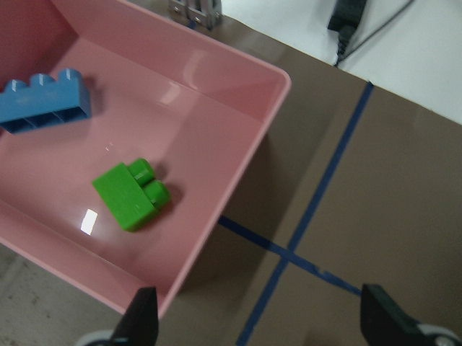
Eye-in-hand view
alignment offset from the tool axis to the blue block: left 21 centimetres / up 11 centimetres
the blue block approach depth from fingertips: 21 centimetres
